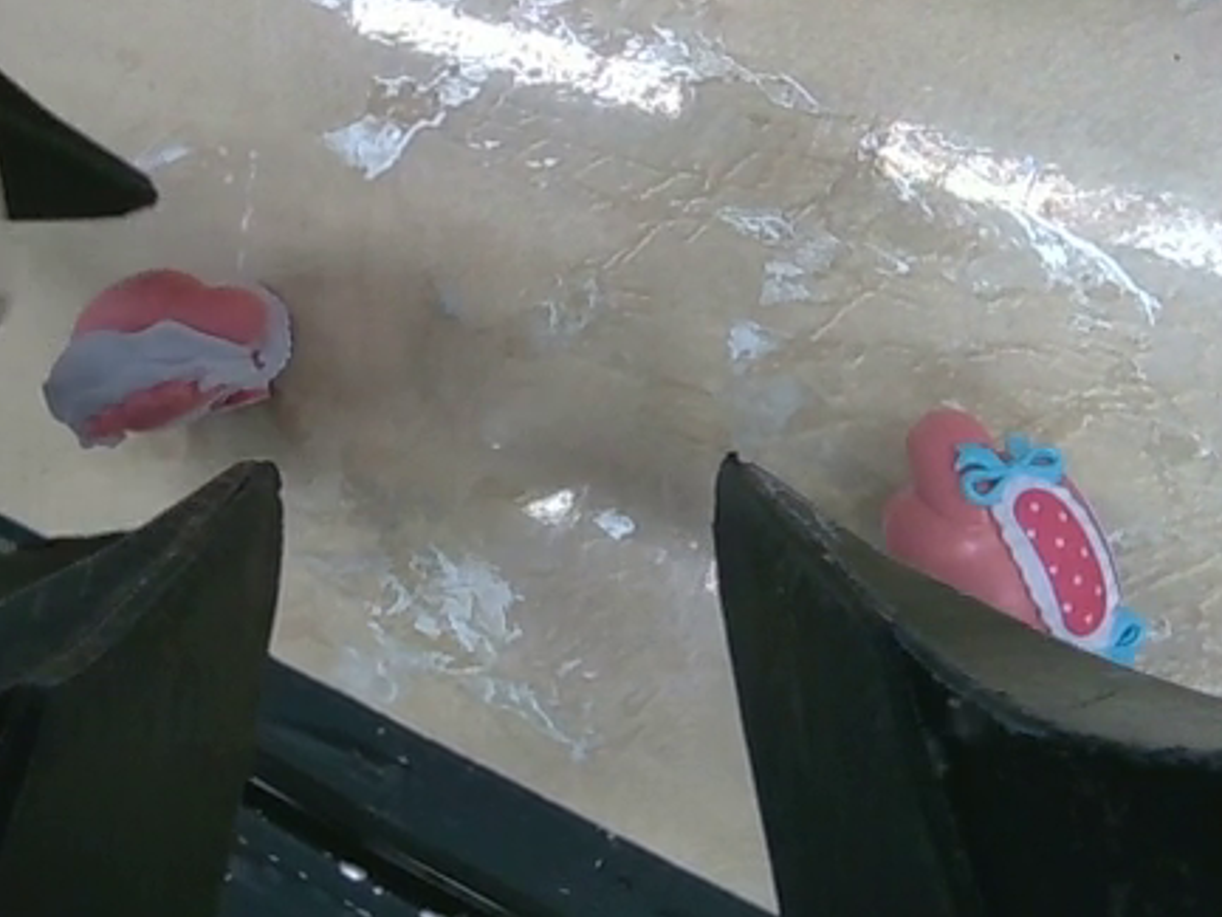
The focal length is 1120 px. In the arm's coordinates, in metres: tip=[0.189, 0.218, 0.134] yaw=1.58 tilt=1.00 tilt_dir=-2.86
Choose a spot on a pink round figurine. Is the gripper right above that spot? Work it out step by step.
Pink round figurine: pixel (170, 348)
Where the gripper would land: (694, 462)
Error right in the image ≈ -0.106 m
Error up in the image ≈ 0.025 m
Image right, in the arm's axes = (cos(yaw), sin(yaw)) = (cos(1.58), sin(1.58)) = (-0.009, 1.000)
Image up, in the arm's axes = (-sin(yaw), cos(yaw)) = (-1.000, -0.009)
Move = error right · image right + error up · image up = -0.106 · (-0.009, 1.000) + 0.025 · (-1.000, -0.009) = (-0.024, -0.106) m
Goal = tip + move = (0.189, 0.218) + (-0.024, -0.106) = (0.165, 0.112) m
Distance to move = √((-0.024)² + (-0.106)²) = 0.109 m
Lined up (within 0.02 m)? 0.109 ≥ 0.02, so no
